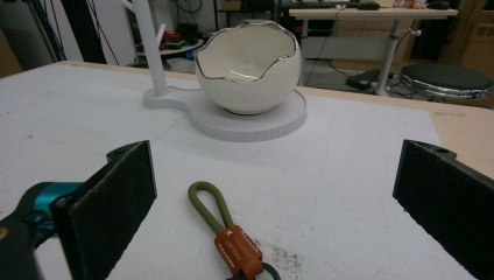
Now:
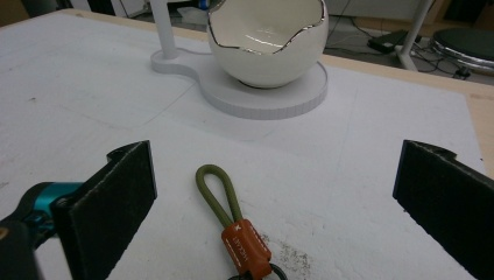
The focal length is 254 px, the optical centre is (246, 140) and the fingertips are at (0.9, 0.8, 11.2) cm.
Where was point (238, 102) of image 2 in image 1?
[225, 127]
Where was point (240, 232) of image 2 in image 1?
[232, 236]
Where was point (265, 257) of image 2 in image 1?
[256, 257]
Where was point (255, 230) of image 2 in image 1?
[246, 235]
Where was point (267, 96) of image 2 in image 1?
[252, 121]
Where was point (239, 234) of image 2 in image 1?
[231, 238]
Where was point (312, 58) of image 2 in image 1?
[290, 86]
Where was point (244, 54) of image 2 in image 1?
[228, 83]
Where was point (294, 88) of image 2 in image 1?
[276, 113]
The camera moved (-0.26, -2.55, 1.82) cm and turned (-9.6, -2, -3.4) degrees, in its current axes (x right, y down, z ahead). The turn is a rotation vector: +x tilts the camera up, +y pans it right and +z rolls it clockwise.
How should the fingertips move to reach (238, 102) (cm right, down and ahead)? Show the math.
In image 1: (225, 127)
Lens distortion: small
Without the rotation = (225, 127) rotated by (9.6, 2, 3.4) degrees = (236, 83)
Parallax in y = 83 − 102 = -19 px
Pixels from centre = 83 − 140 = -57 px
Depth = (focal length × move down − pixels from centre × move ahead) ÷ parallax = (254 × (-2.55) − (-57) × 1.82) ÷ (-19) = (-647.7 − (-103.74)) ÷ (-19) = -543.96 ÷ (-19) = 28.6 cm
Right of the camera = (x − centre x) × depth ÷ focal length = (238 − 246) × 28.6 ÷ 254 = -0.9 cm
Down from the camera = (y − centre y) × depth ÷ focal length = (102 − 140) × 28.6 ÷ 254 = -4.3 cm
Offset = (right, down, depth) − fingertips = (-0.9, -4.3, 28.6) − (0.9, 0.8, 11.2) = (-1.8, -5.1, 17.4) cm
Between the fingers? no
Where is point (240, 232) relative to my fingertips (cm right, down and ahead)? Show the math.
In image 1: (232, 236)
Lens distortion: small
Without the rotation = (232, 236) rotated by (9.6, 2, 3.4) degrees = (237, 189)
Parallax in y = 189 − 232 = -43 px
Pixels from centre = 189 − 140 = 49 px
Depth = (focal length × move down − pixels from centre × move ahead) ÷ parallax = (254 × (-2.55) − 49 × 1.82) ÷ (-43) = (-647.7 − 89.18) ÷ (-43) = -736.88 ÷ (-43) = 17.1 cm
Right of the camera = (x − centre x) × depth ÷ focal length = (240 − 246) × 17.1 ÷ 254 = -0.4 cm
Down from the camera = (y − centre y) × depth ÷ focal length = (232 − 140) × 17.1 ÷ 254 = 6.2 cm
Offset = (right, down, depth) − fingertips = (-0.4, 6.2, 17.1) − (0.9, 0.8, 11.2) = (-1.3, 5.4, 5.9) cm
Between the fingers? no
